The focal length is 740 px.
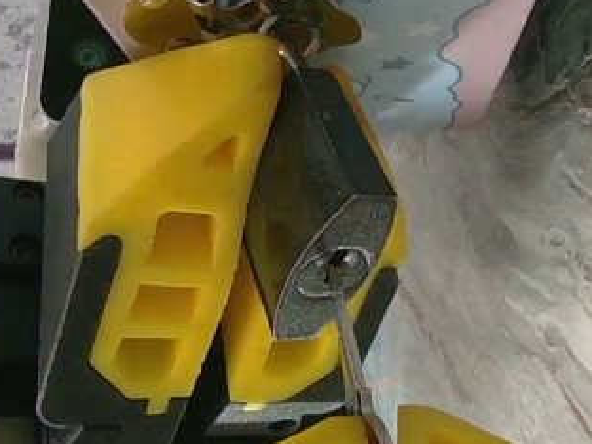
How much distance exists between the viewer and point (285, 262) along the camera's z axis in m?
0.112

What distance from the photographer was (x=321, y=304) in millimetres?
116

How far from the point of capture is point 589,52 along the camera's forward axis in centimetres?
15.3

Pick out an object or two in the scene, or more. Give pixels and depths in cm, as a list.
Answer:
- brass-coloured clasp (183,14): 12.1 cm

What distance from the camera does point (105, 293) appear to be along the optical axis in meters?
0.120

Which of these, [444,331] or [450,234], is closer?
[450,234]

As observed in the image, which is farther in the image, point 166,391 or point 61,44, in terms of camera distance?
point 61,44

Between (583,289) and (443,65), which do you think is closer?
(443,65)

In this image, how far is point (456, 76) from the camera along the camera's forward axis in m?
0.150

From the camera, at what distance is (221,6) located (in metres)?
0.123

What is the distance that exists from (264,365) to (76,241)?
4.0 cm

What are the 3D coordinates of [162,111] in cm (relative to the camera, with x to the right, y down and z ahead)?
(-2.0, -1.7, 11.6)

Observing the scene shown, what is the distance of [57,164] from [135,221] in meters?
0.033

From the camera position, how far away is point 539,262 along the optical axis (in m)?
0.191

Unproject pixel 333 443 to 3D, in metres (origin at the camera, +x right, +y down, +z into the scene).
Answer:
(0.004, 0.025, 0.085)

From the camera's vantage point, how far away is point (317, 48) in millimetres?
127

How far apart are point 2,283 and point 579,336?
13.1cm
